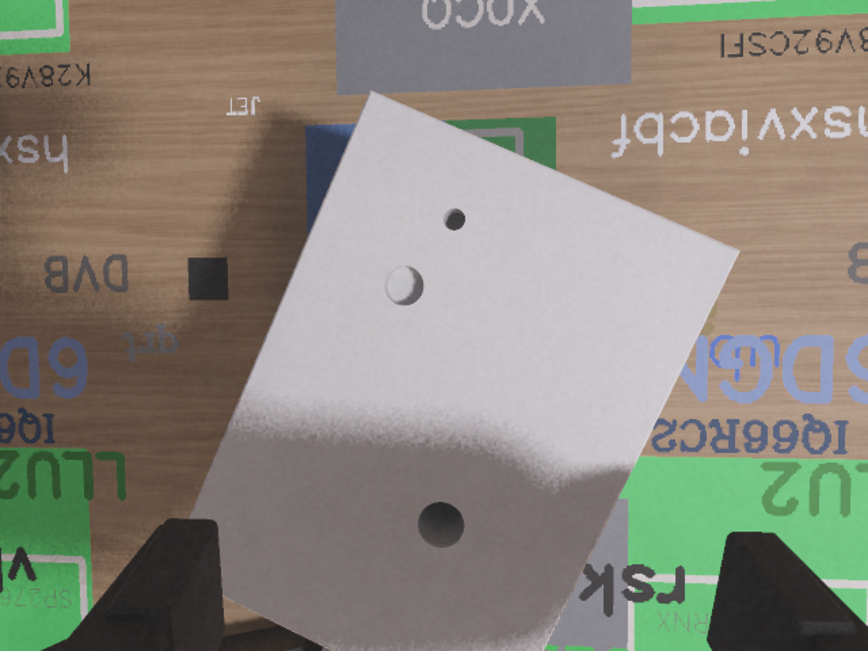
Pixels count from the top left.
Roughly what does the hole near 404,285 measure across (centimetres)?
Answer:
about 0.8 cm
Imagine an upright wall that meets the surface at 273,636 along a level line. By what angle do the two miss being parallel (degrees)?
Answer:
about 0 deg
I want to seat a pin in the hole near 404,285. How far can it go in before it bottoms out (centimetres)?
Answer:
about 0.4 cm
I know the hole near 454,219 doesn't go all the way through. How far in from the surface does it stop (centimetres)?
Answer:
about 0.8 cm
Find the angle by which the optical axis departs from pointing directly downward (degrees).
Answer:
about 6 deg
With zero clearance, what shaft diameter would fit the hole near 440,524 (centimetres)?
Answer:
about 0.9 cm
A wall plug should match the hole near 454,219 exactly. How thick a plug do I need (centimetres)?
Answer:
about 0.4 cm
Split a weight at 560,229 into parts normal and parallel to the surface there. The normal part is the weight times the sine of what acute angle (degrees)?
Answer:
about 90 deg
